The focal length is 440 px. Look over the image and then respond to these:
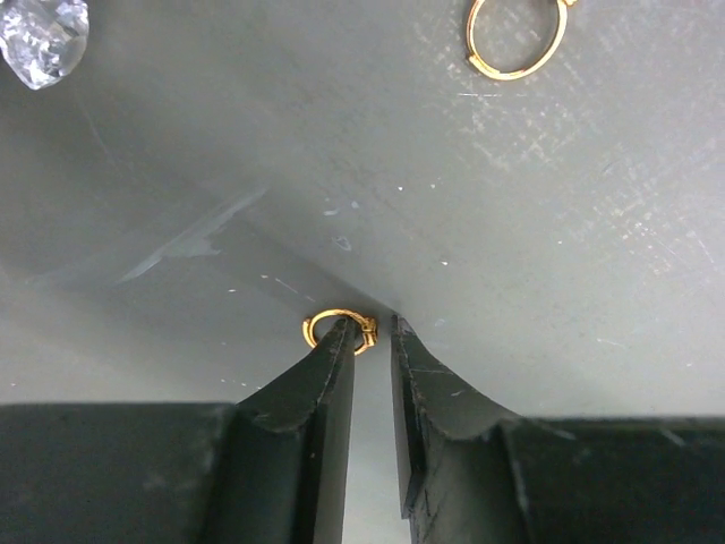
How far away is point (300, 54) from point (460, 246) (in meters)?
0.068

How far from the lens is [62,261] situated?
13.3 cm

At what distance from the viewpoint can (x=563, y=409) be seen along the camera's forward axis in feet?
0.576

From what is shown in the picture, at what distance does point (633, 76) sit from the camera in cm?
10.6

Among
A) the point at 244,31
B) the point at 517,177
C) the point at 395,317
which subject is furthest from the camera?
the point at 395,317

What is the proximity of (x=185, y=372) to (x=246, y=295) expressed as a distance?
4.5cm

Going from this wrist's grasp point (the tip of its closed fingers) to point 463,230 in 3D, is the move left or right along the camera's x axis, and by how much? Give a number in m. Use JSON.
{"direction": "right", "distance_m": 0.027}

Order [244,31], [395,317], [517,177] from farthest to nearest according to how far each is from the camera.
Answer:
[395,317] > [517,177] > [244,31]

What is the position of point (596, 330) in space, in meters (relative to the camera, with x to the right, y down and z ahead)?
(0.079, 0.020, 0.152)

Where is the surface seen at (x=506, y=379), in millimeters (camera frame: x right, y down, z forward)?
(52, 40, 165)

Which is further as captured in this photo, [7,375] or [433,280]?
[7,375]

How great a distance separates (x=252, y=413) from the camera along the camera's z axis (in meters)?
0.073

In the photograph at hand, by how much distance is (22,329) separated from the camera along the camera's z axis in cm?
14.8

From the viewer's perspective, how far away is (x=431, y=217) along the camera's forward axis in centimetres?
12.6

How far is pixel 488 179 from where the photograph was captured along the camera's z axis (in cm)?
12.0

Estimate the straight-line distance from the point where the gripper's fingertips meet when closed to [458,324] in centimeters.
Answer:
2.9

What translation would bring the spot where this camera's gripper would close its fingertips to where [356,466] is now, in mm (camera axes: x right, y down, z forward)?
(-6, 67, 47)

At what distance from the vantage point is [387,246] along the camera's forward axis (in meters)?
0.132

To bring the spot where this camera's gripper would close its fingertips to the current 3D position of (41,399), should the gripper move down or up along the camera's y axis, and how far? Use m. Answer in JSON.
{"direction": "down", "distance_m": 0.030}

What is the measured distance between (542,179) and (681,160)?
37mm

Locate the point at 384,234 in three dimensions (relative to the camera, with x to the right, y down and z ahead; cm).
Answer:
(0.5, -1.1, 12.9)

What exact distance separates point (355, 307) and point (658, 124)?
0.323ft

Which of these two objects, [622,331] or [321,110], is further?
[622,331]

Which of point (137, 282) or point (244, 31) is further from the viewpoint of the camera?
point (137, 282)

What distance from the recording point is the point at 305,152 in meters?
0.115

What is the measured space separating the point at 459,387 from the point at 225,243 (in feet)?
0.261

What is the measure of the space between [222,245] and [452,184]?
0.225 ft
